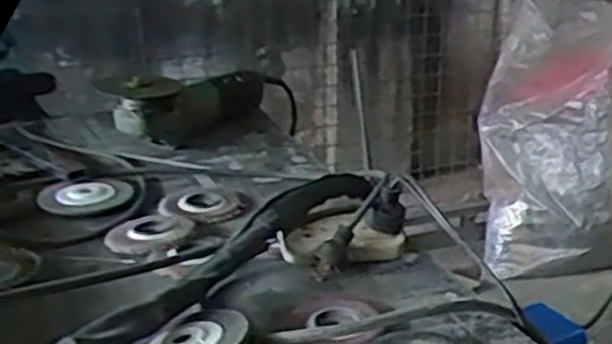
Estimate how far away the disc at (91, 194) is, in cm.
90.2
